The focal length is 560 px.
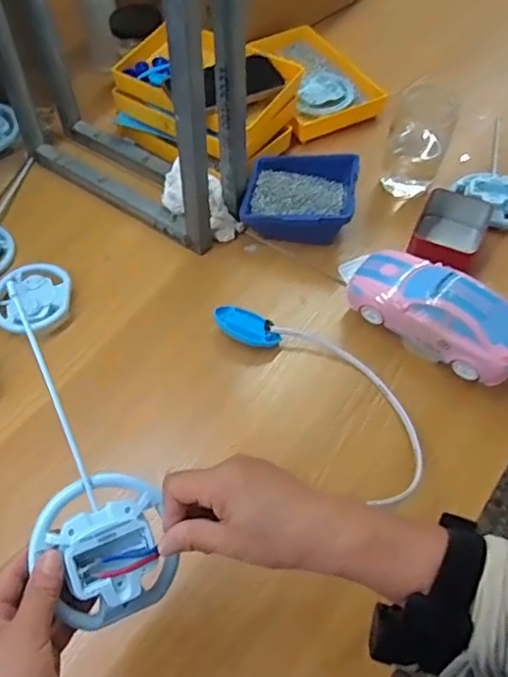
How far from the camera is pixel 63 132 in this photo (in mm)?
856

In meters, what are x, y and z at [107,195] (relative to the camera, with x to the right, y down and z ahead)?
(-0.206, -0.201, 0.769)

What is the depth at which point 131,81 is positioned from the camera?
2.575 ft

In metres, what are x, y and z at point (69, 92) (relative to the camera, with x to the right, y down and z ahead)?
(-0.271, -0.361, 0.797)

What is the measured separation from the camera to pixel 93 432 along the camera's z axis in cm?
59.7

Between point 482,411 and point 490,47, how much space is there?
870 millimetres

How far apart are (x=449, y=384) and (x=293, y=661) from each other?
32.2 centimetres

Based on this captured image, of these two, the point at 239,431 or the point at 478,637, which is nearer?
the point at 478,637

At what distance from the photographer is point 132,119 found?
0.822 meters

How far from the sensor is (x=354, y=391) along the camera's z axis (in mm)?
621

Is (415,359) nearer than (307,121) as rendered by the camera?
Yes

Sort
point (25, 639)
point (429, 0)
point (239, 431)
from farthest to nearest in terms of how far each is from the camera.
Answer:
point (429, 0)
point (239, 431)
point (25, 639)

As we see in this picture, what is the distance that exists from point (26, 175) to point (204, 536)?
65.8 centimetres

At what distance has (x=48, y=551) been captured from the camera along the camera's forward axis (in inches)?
14.35

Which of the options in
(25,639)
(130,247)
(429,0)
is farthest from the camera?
(429,0)

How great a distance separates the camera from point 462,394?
63.3 centimetres

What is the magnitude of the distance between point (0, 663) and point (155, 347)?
39.2 centimetres

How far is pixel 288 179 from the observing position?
2.431ft

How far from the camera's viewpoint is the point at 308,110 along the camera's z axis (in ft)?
2.777

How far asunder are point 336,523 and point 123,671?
0.276 meters

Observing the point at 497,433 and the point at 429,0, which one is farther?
the point at 429,0

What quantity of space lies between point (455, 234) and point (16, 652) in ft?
2.191

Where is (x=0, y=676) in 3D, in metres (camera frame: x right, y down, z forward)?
(-0.146, 0.195, 0.309)
